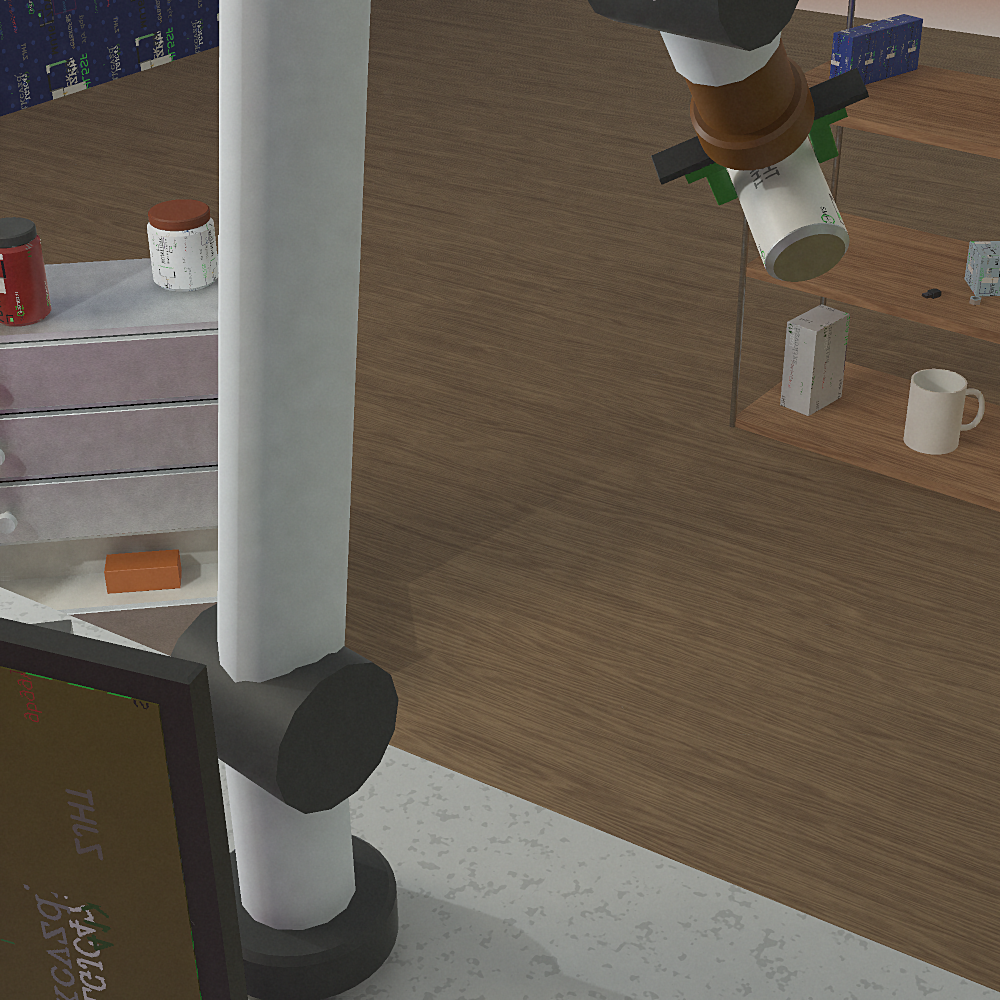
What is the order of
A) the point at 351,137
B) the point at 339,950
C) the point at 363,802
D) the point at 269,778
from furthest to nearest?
the point at 363,802 > the point at 339,950 > the point at 269,778 > the point at 351,137

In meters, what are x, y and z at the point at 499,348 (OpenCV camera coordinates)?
(-0.001, -0.287, 3.175)

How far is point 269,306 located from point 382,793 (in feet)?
1.360

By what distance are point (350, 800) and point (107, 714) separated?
66.4 centimetres

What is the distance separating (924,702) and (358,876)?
4.745 ft

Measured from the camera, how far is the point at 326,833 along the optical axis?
0.883 meters

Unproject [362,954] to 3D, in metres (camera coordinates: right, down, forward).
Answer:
(-0.074, 0.246, 0.906)

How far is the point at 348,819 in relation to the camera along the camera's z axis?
90.3 centimetres

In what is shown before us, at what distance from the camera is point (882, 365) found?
309.6cm

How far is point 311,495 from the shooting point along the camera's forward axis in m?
0.786

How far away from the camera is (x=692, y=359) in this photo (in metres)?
3.126

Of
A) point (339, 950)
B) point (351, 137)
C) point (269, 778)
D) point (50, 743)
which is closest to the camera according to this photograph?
point (50, 743)

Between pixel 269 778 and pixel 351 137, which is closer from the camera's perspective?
pixel 351 137

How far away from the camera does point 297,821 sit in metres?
0.869

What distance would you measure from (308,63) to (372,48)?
4374mm

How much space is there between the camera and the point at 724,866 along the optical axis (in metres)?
1.972

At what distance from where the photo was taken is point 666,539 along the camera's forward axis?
2589 millimetres

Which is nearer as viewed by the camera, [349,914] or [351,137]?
[351,137]

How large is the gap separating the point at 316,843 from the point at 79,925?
44.2 cm

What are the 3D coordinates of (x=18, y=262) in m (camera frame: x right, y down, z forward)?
(-0.589, -0.291, 2.052)

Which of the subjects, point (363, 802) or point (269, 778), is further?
point (363, 802)

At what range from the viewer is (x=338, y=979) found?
0.903 m

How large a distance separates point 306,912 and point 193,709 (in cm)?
54.2
